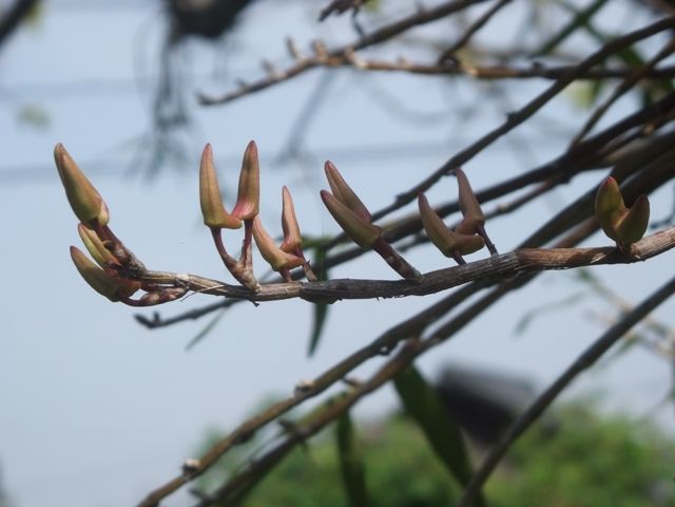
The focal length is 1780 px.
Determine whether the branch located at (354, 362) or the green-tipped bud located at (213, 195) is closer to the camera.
green-tipped bud
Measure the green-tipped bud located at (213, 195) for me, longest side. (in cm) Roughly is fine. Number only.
2
